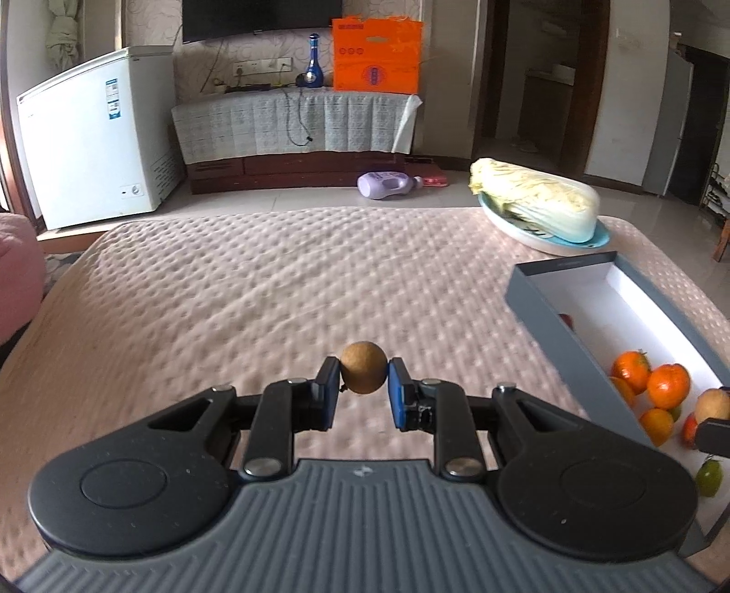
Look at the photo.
Depth-wise, of the blue plate at pixel (547, 241) and the box at pixel (542, 310), the nearer is the box.
The camera is separated from the white freezer at pixel (91, 136) by 112 cm.
The depth offset of the spot at (508, 51) relative to the covered TV bench at pixel (292, 122) is 110 cm.
